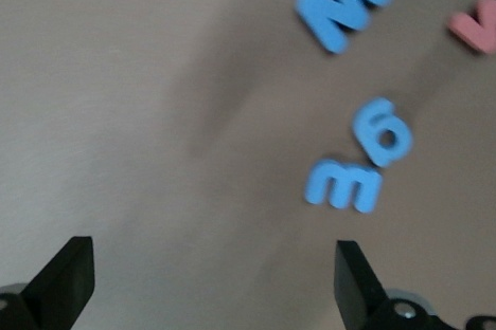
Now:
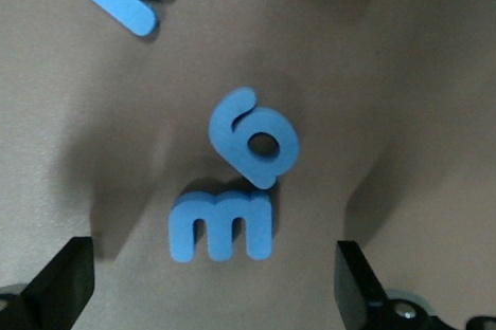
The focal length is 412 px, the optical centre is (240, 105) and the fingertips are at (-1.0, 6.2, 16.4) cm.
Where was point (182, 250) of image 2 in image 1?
[314, 195]
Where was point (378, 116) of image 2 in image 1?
[466, 137]
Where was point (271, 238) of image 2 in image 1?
[376, 200]
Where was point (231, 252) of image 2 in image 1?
[346, 203]
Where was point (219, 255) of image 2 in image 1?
[338, 204]
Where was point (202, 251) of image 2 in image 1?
[327, 199]
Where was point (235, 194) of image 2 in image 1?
[359, 166]
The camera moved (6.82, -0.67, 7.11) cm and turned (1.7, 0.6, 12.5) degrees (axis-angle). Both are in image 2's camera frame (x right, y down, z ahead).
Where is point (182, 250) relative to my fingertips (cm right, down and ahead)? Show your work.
Same point in image 1: (314, 195)
Lens distortion: small
Without the rotation = (314, 195) rotated by (-1.7, -0.6, -12.5) degrees = (329, 190)
Shift in x = 329 − 182 = 147 px
Pixels from centre = 329 − 240 = 89 px
Depth = (focal length × move right − pixels from centre × move ahead) ÷ shift = (412 × 6.82 − 89 × 7.11) ÷ 147 = (2809.84 − 632.79) ÷ 147 = 2177.05 ÷ 147 = 14.8 cm
Right of the camera = (x − centre x) × depth ÷ focal length = (182 − 240) × 14.8 ÷ 412 = -2.1 cm
Down from the camera = (y − centre y) × depth ÷ focal length = (250 − 105) × 14.8 ÷ 412 = 5.2 cm
Offset = (right, down, depth) − fingertips = (-2.1, 5.2, 14.8) − (-1.0, 6.2, 16.4) = (-1.1, -1.0, -1.6) cm
Would the fingertips close on that exact spot? maybe
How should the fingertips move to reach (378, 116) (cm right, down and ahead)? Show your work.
Same point in image 1: (466, 137)
Lens distortion: small
Without the rotation = (466, 137) rotated by (-1.7, -0.6, -12.5) degrees = (464, 100)
Shift in x = 464 − 378 = 86 px
Pixels from centre = 464 − 240 = 224 px
Depth = (focal length × move right − pixels from centre × move ahead) ÷ shift = (412 × 6.82 − 224 × 7.11) ÷ 86 = (2809.84 − 1592.64) ÷ 86 = 1217.2 ÷ 86 = 14.2 cm
Right of the camera = (x − centre x) × depth ÷ focal length = (378 − 240) × 14.2 ÷ 412 = 4.8 cm
Down from the camera = (y − centre y) × depth ÷ focal length = (116 − 105) × 14.2 ÷ 412 = 0.4 cm
Offset = (right, down, depth) − fingertips = (4.8, 0.4, 14.2) − (-1.0, 6.2, 16.4) = (5.8, -5.8, -2.2) cm
Would the fingertips close on that exact spot? no
